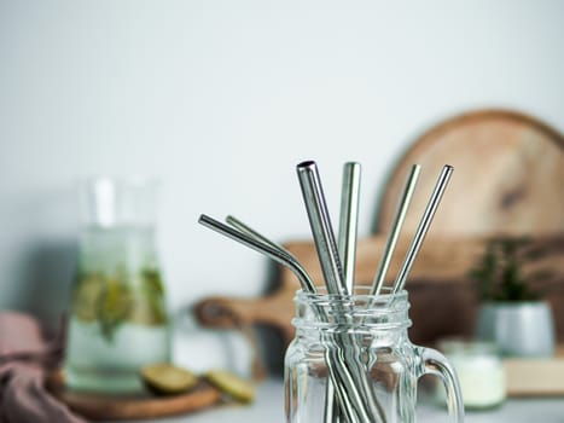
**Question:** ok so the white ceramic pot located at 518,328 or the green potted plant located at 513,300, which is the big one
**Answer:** The green potted plant

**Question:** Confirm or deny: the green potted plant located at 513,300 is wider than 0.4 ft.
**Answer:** No

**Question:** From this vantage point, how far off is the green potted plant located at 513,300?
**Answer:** 4.7 ft

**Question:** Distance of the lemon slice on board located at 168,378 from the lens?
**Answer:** 4.3 ft

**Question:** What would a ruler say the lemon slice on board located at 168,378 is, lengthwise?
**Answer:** 0.2 ft

